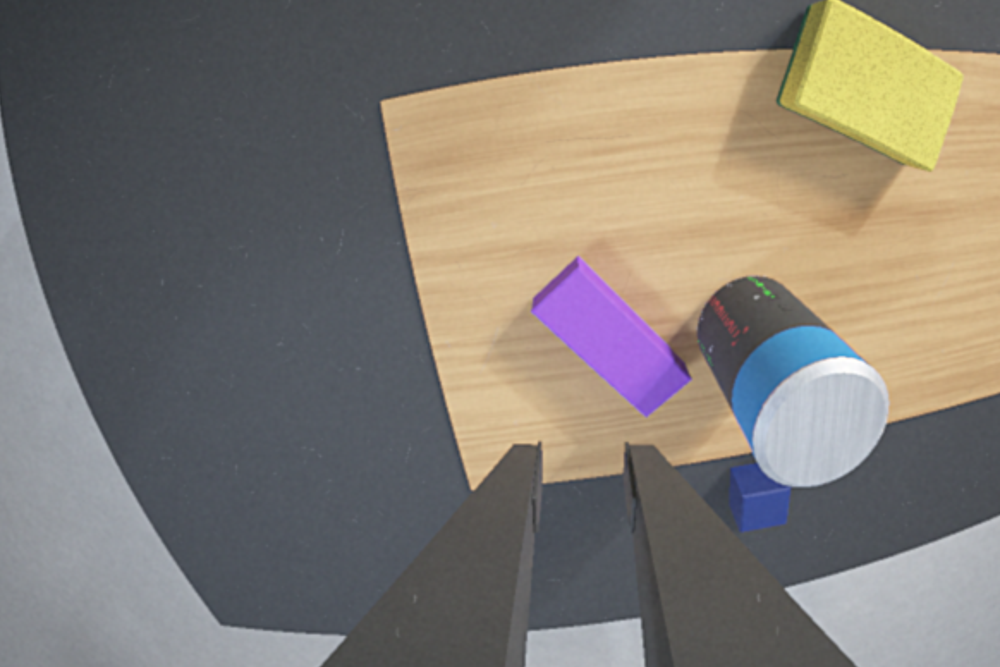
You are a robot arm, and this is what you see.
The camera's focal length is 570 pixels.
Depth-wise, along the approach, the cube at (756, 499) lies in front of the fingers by 17.3 cm.
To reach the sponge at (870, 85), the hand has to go right.
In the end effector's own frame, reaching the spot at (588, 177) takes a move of 0.5 cm to the right, 4.5 cm up and 19.6 cm forward.
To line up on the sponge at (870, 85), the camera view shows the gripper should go up.
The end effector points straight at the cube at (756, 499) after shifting 11.6 cm to the right and 15.6 cm down.
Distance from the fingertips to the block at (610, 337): 17.9 cm.
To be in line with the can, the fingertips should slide 8.5 cm to the right.
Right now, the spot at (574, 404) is 22.1 cm from the gripper tips.
